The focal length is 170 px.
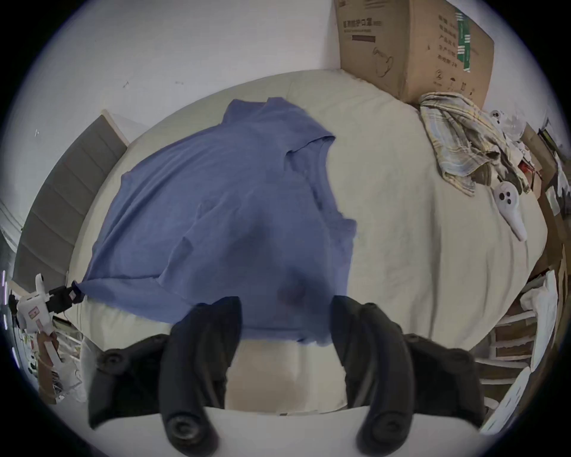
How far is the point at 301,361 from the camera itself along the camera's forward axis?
0.420 ft

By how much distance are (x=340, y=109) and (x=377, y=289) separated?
40.3cm

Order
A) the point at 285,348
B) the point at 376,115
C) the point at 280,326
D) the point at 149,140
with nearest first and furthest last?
the point at 285,348, the point at 280,326, the point at 376,115, the point at 149,140

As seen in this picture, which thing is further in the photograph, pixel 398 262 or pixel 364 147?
pixel 364 147

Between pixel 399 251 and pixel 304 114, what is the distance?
32.5 centimetres

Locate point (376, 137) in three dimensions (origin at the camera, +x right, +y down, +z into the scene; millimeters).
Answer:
(174, -173, 262)

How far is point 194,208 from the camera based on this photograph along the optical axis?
246 mm

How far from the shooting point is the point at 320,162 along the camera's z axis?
0.246m

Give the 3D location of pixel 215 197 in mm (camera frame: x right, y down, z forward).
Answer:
(-111, -49, 251)

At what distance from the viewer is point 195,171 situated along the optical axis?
0.965 feet

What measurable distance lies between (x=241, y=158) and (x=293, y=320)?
0.267 metres

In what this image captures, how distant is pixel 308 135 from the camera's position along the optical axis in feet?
0.919

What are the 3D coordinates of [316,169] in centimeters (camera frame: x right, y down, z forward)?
(4.7, -8.7, 23.8)

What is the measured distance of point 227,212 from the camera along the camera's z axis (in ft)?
0.791

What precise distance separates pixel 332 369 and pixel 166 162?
531mm

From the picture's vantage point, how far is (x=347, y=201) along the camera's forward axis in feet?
0.673

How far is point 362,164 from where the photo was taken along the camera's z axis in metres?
0.233

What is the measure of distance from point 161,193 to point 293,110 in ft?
1.126

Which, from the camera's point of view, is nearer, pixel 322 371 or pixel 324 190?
pixel 322 371

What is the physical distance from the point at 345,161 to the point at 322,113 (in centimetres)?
18.9

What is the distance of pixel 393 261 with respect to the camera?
0.158m

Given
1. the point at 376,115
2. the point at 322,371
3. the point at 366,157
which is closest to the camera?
the point at 322,371

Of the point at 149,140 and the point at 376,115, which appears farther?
the point at 149,140
